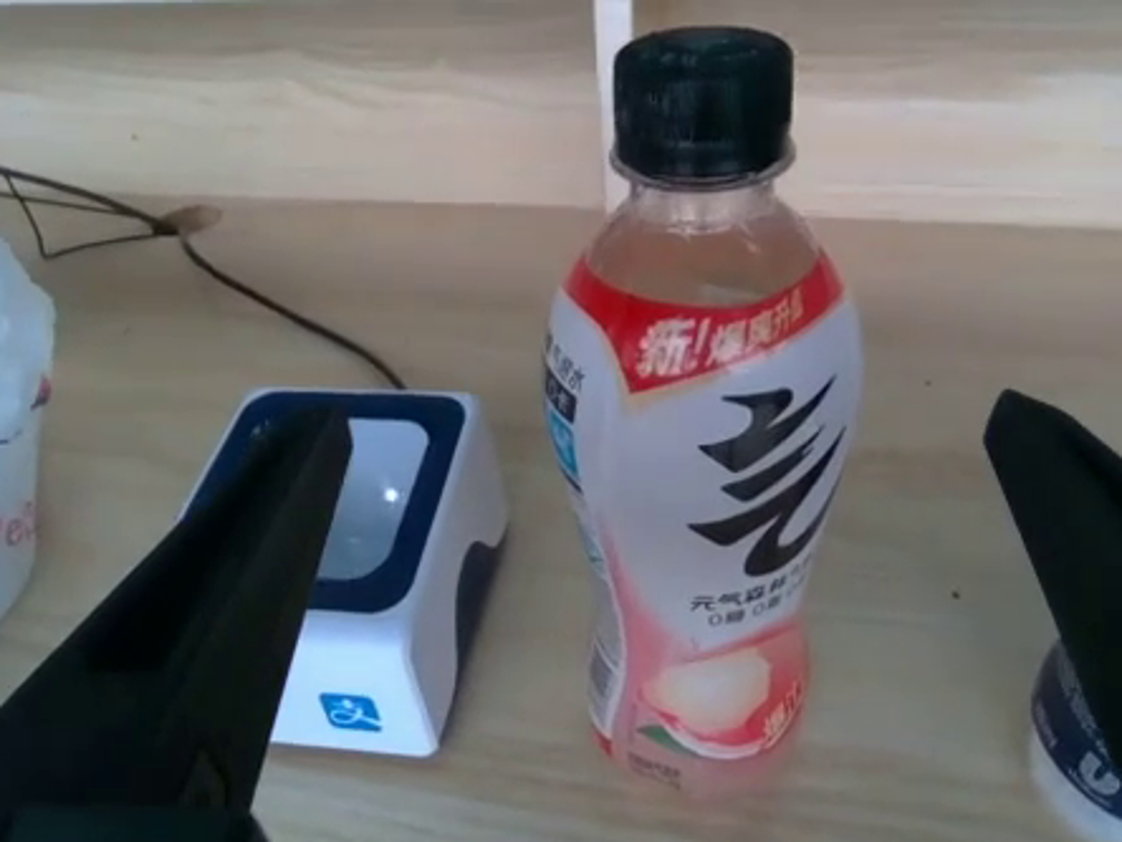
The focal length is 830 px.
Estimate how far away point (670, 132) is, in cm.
12.5
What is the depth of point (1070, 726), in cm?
21.3
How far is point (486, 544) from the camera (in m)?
0.301
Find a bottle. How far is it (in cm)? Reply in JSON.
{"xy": [703, 352], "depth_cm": 13.9}
